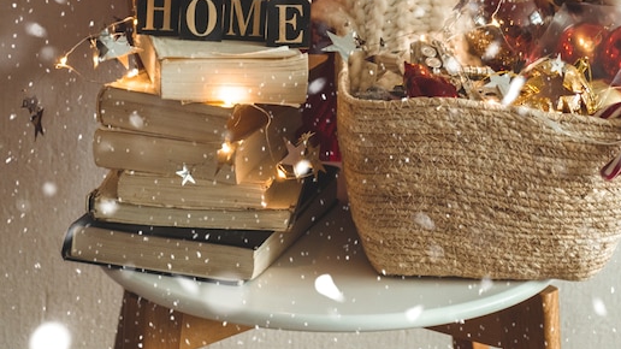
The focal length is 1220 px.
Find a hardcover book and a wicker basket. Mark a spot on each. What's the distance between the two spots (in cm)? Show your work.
Hardcover book: pixel (191, 243), depth: about 102.1 cm
Wicker basket: pixel (485, 188), depth: about 98.9 cm
Gap in the image plane: about 24.8 cm
Depth gap = 102.1 - 98.9 = 3.2 cm
Straight-line distance = sqrt(gap in the image plane^2 + depth gap^2) = sqrt(24.8^2 + 3.2^2) = 25.0 cm
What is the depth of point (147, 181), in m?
1.04
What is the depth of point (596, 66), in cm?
101.2
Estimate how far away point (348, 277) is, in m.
1.03
